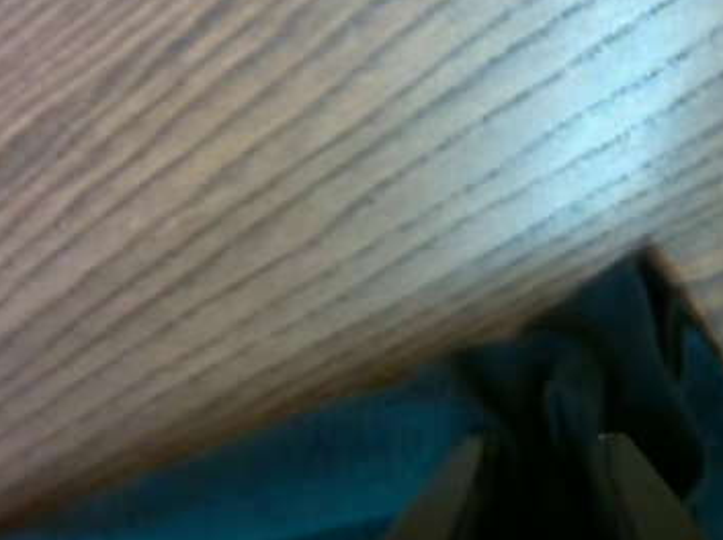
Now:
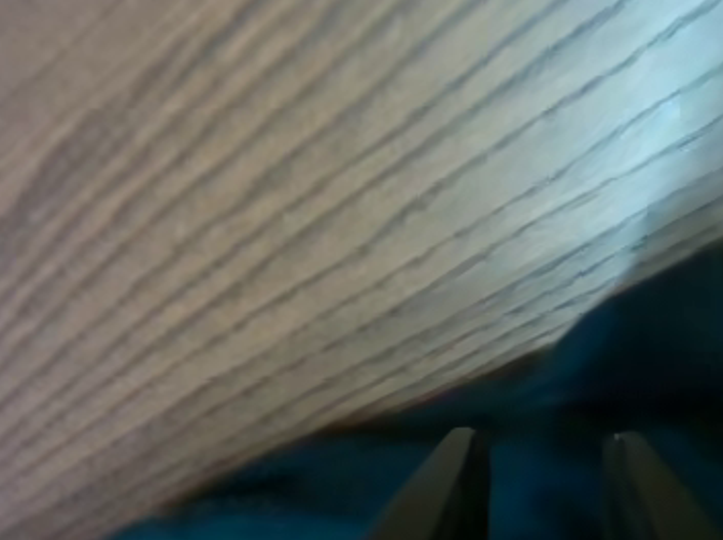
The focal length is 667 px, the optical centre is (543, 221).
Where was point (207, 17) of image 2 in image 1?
[172, 22]
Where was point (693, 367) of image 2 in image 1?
[609, 345]
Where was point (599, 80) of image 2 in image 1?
[531, 91]
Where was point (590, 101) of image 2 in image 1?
[523, 109]
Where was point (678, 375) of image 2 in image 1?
[597, 353]
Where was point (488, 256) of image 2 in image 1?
[429, 247]
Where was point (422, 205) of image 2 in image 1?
[370, 200]
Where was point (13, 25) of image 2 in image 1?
out of view
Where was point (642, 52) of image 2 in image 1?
[568, 67]
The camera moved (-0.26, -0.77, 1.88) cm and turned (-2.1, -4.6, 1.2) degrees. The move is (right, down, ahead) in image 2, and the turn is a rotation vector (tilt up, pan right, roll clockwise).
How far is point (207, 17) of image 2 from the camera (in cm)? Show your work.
Same point in image 1: (172, 22)
Lens distortion: small
Without the rotation = (172, 22) rotated by (2.1, 4.6, -1.2) degrees = (231, 11)
Parallax in x = 231 - 207 = 24 px
Pixels from centre = 231 - 543 = -312 px
Depth = (focal length × move right - pixels from centre × move ahead) / parallax = (667 × (-0.26) - (-312) × 1.88) / 24 = (-173.42 - (-586.56)) / 24 = 413.14 / 24 = 17.2 cm
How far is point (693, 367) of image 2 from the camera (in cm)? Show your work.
Same point in image 1: (609, 345)
Lens distortion: small
Without the rotation = (609, 345) rotated by (2.1, 4.6, -1.2) degrees = (665, 319)
Parallax in y = 319 - 367 = -48 px
Pixels from centre = 319 - 221 = 98 px
Depth = (focal length × move down - pixels from centre × move ahead) / parallax = (667 × (-0.77) - 98 × 1.88) / (-48) = (-513.59 - 184.24) / (-48) = -697.83 / (-48) = 14.5 cm
